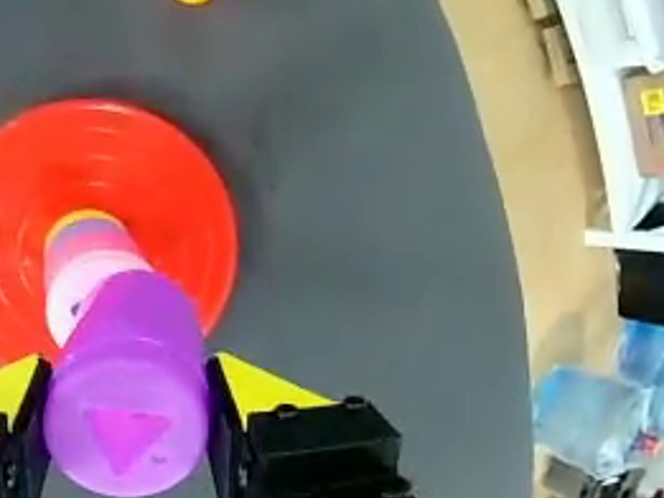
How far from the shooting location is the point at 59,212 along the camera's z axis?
0.253 metres

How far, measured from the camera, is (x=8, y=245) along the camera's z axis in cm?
24.3

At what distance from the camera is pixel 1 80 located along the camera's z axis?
250mm

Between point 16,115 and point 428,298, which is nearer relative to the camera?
point 16,115

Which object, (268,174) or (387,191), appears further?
(387,191)

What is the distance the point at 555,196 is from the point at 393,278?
4.290 ft

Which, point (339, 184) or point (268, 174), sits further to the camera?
point (339, 184)

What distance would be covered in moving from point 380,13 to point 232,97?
0.128 metres

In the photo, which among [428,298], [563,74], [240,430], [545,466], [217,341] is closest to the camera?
[240,430]

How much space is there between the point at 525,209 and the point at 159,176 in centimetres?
134.9

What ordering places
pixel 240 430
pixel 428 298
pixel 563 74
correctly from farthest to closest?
pixel 563 74 → pixel 428 298 → pixel 240 430

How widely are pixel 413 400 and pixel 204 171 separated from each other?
0.237 meters

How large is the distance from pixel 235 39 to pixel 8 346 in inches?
8.91

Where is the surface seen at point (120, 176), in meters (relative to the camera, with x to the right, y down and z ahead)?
(-0.111, -0.038, 0.267)

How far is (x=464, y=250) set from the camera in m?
0.405

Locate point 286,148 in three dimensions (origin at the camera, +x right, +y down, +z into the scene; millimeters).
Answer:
(-28, -62, 332)

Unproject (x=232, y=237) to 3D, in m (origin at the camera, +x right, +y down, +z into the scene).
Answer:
(-0.055, -0.006, 0.298)

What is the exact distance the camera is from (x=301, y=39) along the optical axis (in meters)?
0.329

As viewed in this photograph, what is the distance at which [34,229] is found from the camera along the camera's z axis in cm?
24.8

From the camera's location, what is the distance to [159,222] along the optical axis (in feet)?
0.912

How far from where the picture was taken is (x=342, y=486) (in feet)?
0.271

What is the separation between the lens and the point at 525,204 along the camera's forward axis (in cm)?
145.6

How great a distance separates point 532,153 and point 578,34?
13.97 inches
